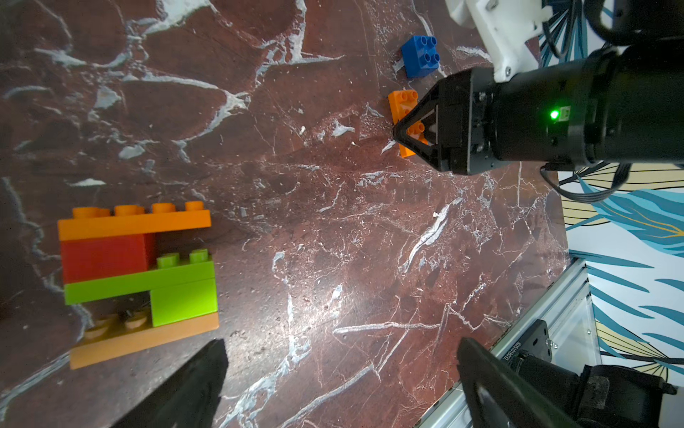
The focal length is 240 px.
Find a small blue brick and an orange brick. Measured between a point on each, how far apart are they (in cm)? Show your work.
Small blue brick: at (421, 57), depth ≈ 25.3 cm
Orange brick: at (93, 222), depth ≈ 11.9 cm
Offset across the image ≈ 26.2 cm
Depth offset = 25.3 − 11.9 = 13.4 cm
Straight-line distance = √(offset across the image² + depth offset²) = √(26.2² + 13.4²) = 29.4 cm
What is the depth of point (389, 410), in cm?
24.7
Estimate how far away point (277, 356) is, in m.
0.192
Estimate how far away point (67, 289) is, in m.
0.114
